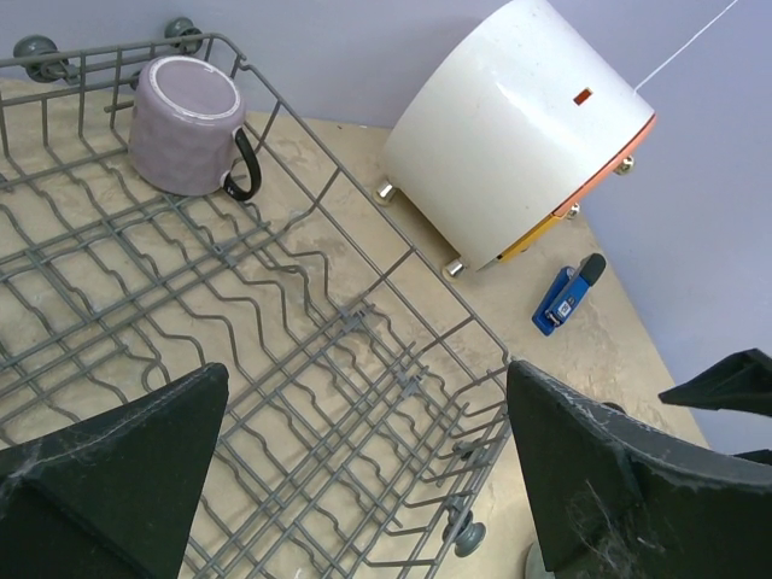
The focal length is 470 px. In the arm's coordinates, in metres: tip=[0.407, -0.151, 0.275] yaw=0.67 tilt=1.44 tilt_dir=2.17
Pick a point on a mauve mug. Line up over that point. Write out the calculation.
Mauve mug: pixel (186, 141)
Going straight down, the gripper lands at: (206, 500)
Error right in the picture ≈ -0.085 m
Error up in the picture ≈ 0.249 m
Picture right, in the arm's axes = (cos(yaw), sin(yaw)) = (cos(0.67), sin(0.67)) = (0.784, 0.621)
Picture up, in the arm's axes = (-sin(yaw), cos(yaw)) = (-0.621, 0.784)
Move = error right * picture right + error up * picture up = -0.085 * (0.784, 0.621) + 0.249 * (-0.621, 0.784) = (-0.221, 0.142) m
New position = tip + move = (0.407, -0.151) + (-0.221, 0.142) = (0.186, -0.009) m
Length of the move = sqrt((-0.221)^2 + 0.142^2) = 0.263 m
Already lined up (within 0.02 m)? 0.263 >= 0.02, so no
